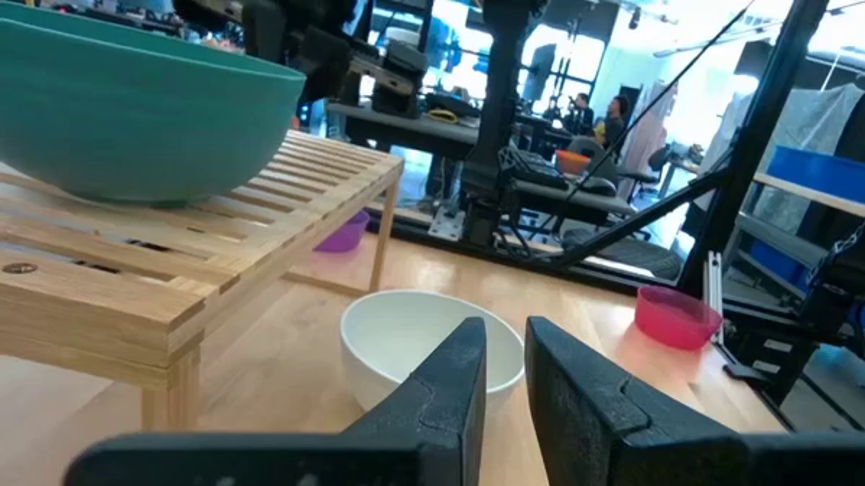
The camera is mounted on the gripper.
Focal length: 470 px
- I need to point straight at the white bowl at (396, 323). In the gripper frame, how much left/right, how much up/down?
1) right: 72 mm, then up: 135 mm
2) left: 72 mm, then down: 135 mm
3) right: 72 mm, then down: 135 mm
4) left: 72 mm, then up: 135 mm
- 2
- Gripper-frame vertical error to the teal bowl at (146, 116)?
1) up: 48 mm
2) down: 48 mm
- 1
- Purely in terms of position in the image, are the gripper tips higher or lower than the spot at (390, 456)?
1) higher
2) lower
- 1
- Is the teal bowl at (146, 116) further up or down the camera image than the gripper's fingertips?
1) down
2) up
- 2
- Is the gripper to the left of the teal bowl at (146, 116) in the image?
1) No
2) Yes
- 1
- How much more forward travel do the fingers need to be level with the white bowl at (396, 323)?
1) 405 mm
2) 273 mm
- 2
